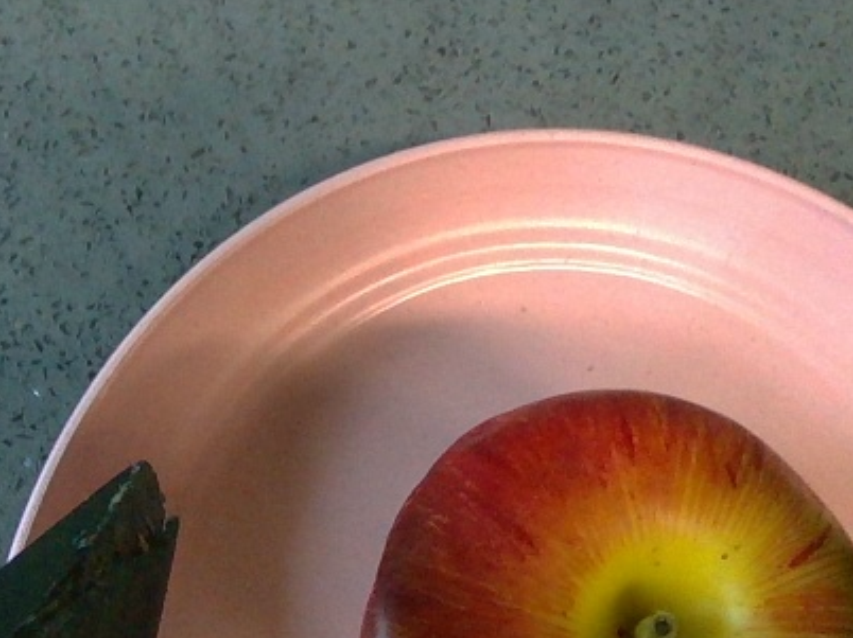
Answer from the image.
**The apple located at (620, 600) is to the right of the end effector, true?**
yes

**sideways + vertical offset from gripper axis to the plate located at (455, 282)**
left by 0.3 cm; down by 2.0 cm

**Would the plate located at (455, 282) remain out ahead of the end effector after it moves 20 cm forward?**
no

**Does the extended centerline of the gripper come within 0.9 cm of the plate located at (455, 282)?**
no

